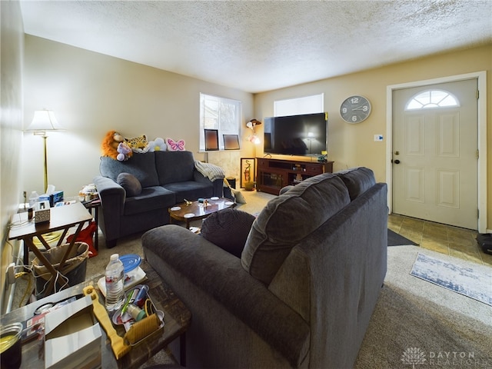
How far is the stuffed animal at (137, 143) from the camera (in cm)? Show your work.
Opposite edges: (124, 141), (148, 141)
Physical span: about 37.5 cm
Apparent span = 148 - 124 = 24 px
Focal length: about 230 px
Depth = focal length * physical span / apparent span = 230 * 37.5 / 24 = 359.4 cm
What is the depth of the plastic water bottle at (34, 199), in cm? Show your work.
Opposite edges: (35, 190), (32, 207)
Physical span: about 15.2 cm
Apparent span = sqrt((35 - 32)^2 + (207 - 190)^2) = 17 px
Depth = focal length * physical span / apparent span = 230 * 15.2 / 17 = 205.6 cm
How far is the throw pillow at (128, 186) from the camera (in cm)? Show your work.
Opposite edges: (121, 172), (137, 196)
Physical span: about 34.3 cm
Apparent span = sqrt((137 - 121)^2 + (196 - 172)^2) = 29 px
Depth = focal length * physical span / apparent span = 230 * 34.3 / 29 = 272.0 cm
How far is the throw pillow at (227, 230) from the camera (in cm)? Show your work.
Opposite edges: (202, 220), (247, 237)
Physical span: about 23.4 cm
Apparent span = sqrt((247 - 202)^2 + (237 - 220)^2) = 48 px
Depth = focal length * physical span / apparent span = 230 * 23.4 / 48 = 112.1 cm
